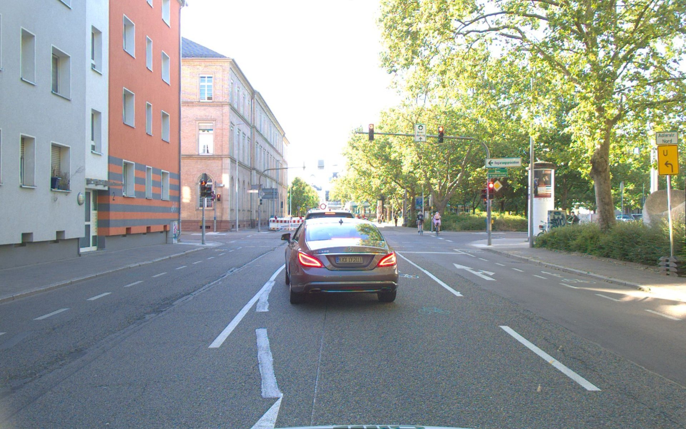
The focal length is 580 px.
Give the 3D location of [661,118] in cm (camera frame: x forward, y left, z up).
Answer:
(2351, -1275, 358)

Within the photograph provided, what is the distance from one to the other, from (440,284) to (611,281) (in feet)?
15.4

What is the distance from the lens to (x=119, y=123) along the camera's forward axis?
2222 centimetres

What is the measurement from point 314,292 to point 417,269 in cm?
744

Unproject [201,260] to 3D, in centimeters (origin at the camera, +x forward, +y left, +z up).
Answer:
(2011, 513, -164)

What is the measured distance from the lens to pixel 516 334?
757 centimetres

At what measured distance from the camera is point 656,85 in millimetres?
20681

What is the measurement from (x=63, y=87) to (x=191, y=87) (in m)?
30.3

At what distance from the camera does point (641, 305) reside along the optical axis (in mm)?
10312

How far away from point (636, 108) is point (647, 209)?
5292 millimetres

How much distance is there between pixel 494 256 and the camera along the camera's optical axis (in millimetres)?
22788

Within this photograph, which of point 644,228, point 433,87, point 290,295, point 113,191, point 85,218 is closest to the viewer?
point 290,295

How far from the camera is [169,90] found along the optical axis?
28.9m

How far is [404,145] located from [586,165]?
38.2m

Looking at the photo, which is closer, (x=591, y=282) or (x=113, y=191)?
(x=591, y=282)

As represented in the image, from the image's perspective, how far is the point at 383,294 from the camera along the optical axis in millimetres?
10028

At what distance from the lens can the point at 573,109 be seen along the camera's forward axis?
20.2 m

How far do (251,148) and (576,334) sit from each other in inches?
2138

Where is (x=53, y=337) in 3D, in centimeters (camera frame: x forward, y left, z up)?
(745, 381, -156)

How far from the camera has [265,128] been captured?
228ft

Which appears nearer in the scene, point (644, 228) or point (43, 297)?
point (43, 297)

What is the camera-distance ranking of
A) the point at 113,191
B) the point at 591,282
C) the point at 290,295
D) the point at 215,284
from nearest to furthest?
the point at 290,295
the point at 215,284
the point at 591,282
the point at 113,191

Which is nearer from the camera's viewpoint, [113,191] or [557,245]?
[113,191]
